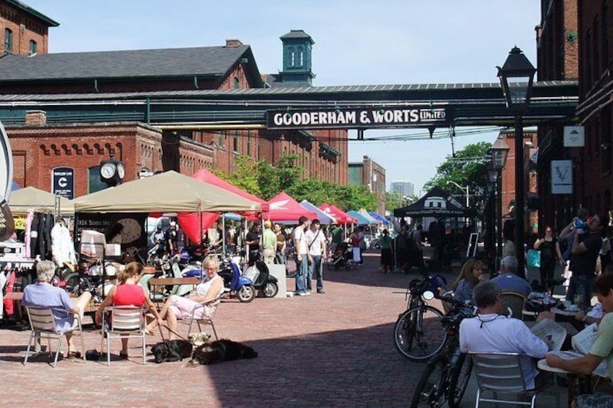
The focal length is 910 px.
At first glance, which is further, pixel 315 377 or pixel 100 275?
pixel 100 275

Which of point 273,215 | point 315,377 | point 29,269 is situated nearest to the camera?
point 315,377

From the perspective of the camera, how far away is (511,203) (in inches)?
3024

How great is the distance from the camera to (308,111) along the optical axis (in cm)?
3379

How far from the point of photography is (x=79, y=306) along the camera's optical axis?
40.4 feet

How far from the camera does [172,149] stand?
43974mm

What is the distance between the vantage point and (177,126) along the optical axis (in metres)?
40.5

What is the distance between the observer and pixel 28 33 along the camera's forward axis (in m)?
62.5

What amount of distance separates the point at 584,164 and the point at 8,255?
21.8m

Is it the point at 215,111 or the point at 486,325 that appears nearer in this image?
the point at 486,325

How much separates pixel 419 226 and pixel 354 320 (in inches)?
905

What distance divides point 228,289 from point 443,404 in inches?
538

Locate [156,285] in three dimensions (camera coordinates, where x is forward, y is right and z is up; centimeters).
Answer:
(1790, -295, -160)

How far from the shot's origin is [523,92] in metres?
13.1

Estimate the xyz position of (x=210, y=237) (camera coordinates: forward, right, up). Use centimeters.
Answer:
(4023, -423, -146)

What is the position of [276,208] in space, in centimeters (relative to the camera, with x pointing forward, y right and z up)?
(3220, -107, -15)

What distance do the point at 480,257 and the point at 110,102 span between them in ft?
72.3

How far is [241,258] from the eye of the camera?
26.4 meters

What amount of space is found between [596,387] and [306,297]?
52.8 feet

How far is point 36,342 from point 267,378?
3.65 metres

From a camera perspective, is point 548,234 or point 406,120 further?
point 406,120

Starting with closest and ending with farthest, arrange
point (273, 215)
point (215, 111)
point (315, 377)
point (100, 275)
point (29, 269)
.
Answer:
point (315, 377), point (29, 269), point (100, 275), point (273, 215), point (215, 111)

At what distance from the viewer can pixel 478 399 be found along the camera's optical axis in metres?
7.13
